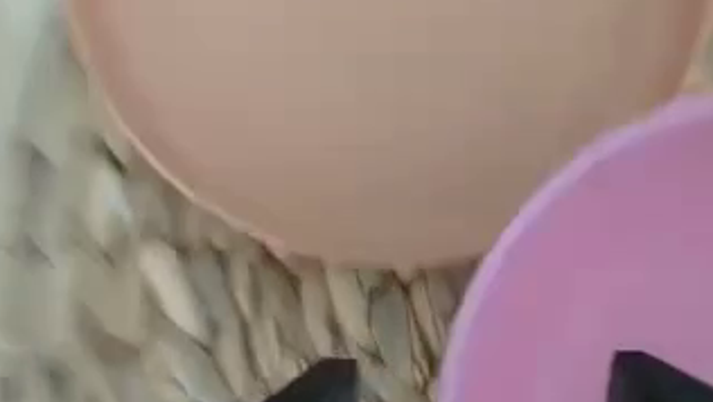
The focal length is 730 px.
> does the point at 30,387 sit closer to the lens than the point at 542,193 does
Answer yes or no.
no
> Camera-to-point at 39,35 range in cm?
23.9 centimeters
> Tell me how far into the scene the point at 353,116 sits, measured from the camera. Report lengths in cm.
21.9 centimeters
> Looking at this photo, what's the depth of the point at 219,80 in cm?
21.5 centimeters
